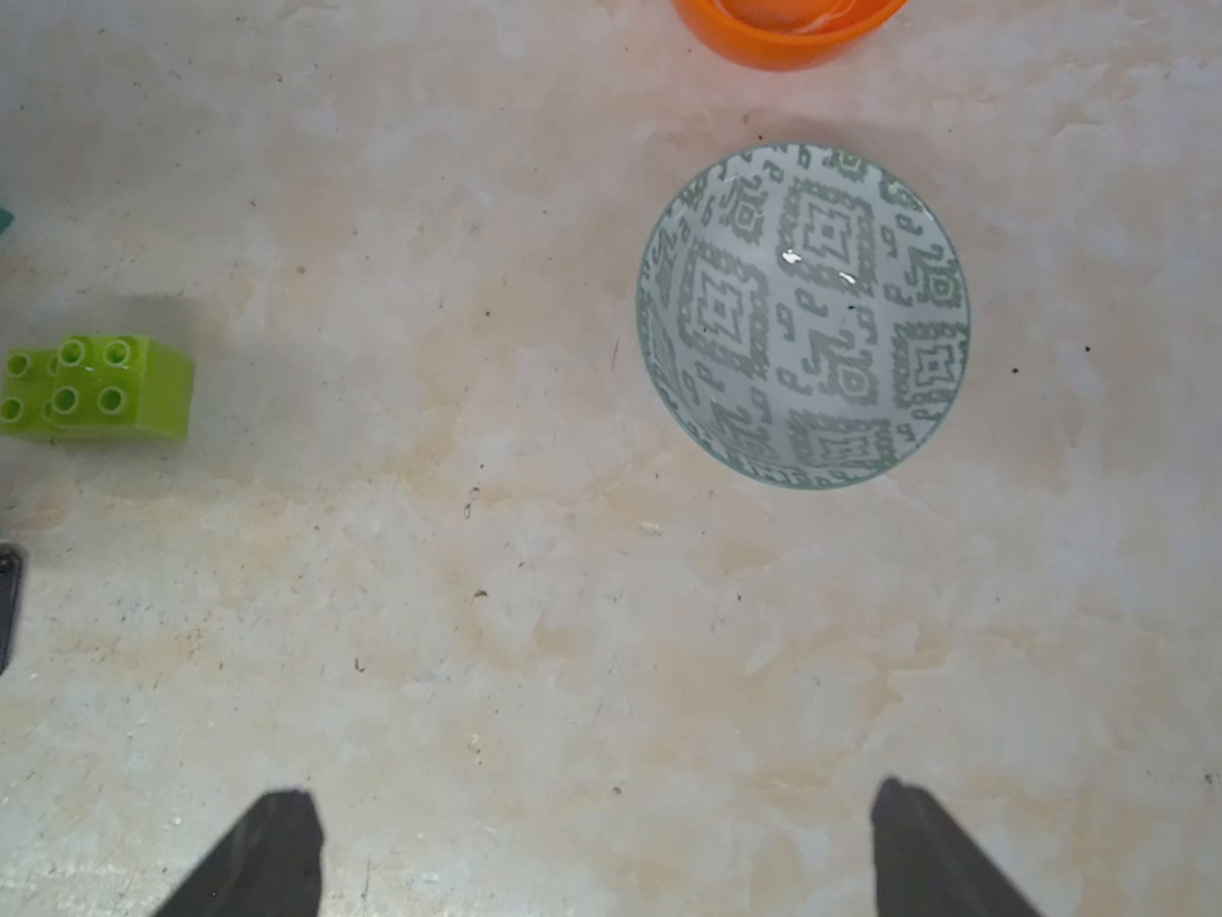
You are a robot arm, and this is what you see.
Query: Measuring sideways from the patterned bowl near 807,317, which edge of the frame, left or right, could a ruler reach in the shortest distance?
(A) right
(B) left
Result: A
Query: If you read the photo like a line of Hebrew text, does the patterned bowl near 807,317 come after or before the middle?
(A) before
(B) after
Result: A
